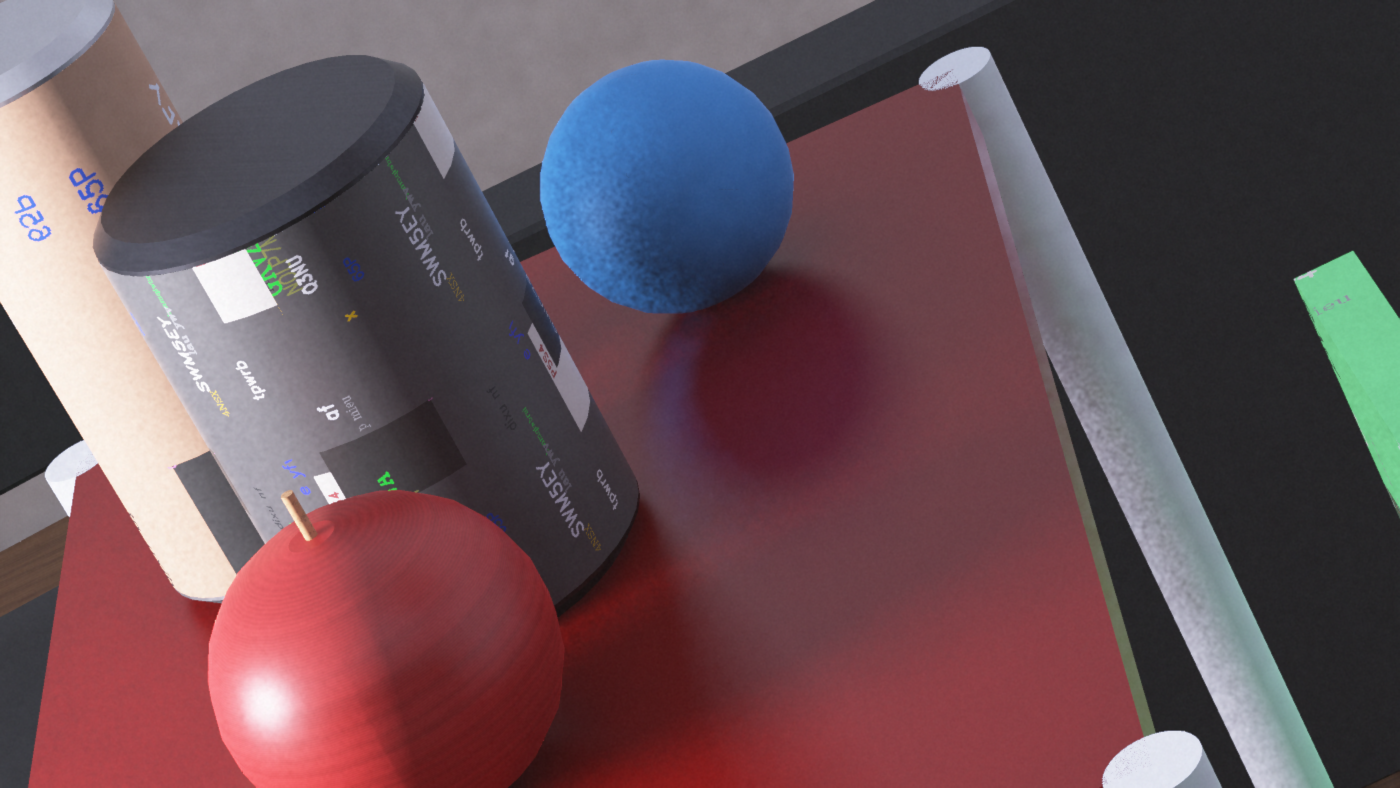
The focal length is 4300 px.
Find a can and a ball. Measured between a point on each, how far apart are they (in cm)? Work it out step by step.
Can: at (361, 317), depth ≈ 83.8 cm
Ball: at (667, 186), depth ≈ 93.3 cm
Gap across the image ≈ 6.6 cm
Depth gap = 93.3 - 83.8 = 9.5 cm
Total distance = sqrt(gap across the image^2 + depth gap^2) = sqrt(6.6^2 + 9.5^2) = 11.6 cm
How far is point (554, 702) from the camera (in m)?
0.819
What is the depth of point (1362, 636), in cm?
267.5
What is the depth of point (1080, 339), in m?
1.042
